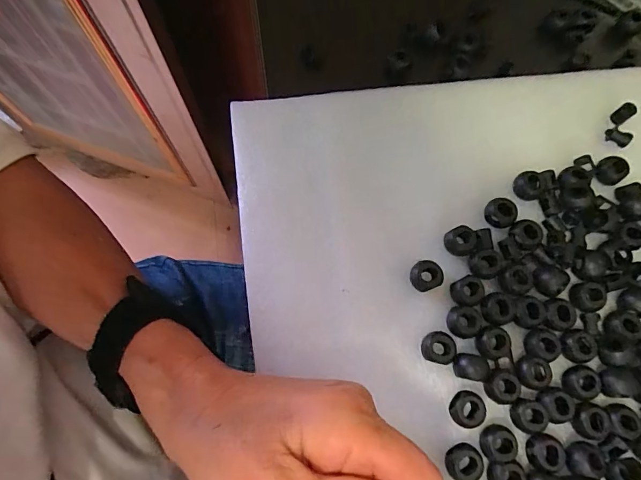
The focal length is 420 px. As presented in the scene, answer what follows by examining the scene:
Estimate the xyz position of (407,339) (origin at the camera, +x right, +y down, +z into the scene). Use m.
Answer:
(0.047, 0.054, 0.227)

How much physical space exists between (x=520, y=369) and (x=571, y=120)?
16.2 centimetres

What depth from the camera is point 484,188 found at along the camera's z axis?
0.250 metres

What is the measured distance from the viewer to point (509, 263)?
9.47 inches

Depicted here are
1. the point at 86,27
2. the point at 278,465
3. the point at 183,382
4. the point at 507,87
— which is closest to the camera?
the point at 278,465

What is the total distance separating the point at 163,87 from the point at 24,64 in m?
0.288

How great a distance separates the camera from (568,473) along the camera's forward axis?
206 millimetres

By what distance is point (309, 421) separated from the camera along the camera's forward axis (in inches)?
6.24

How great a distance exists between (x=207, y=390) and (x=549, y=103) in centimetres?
26.5

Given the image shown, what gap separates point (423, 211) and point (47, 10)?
52.6 cm

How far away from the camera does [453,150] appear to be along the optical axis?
255 mm

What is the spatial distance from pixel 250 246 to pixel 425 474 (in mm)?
145

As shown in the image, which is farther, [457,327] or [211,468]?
[457,327]

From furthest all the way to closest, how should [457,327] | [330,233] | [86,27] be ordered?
[86,27], [330,233], [457,327]

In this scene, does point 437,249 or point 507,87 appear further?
point 507,87

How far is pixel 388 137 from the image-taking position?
0.854 ft

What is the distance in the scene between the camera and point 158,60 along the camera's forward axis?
50.8cm

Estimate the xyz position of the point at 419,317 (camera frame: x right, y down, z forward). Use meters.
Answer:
(0.055, 0.042, 0.231)

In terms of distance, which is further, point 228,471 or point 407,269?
point 407,269

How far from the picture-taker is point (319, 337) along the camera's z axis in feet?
0.753

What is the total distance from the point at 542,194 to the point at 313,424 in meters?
0.186

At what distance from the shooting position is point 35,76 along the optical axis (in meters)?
0.692

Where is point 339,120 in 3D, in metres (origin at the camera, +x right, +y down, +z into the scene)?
(0.012, -0.074, 0.262)
